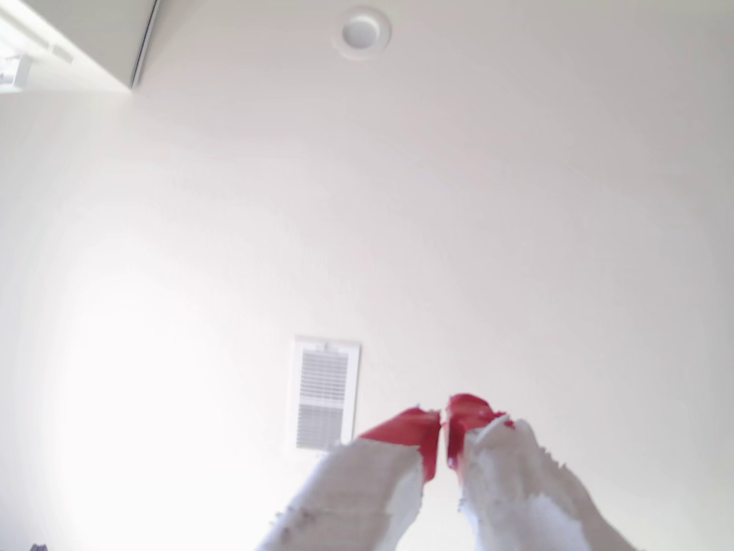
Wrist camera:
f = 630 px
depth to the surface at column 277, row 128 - 1.21 m
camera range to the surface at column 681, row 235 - 1.22 m
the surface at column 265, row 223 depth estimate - 1.21 m
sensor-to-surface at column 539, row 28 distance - 1.22 m
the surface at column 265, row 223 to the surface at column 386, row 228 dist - 0.24 m
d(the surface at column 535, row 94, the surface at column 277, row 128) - 0.53 m
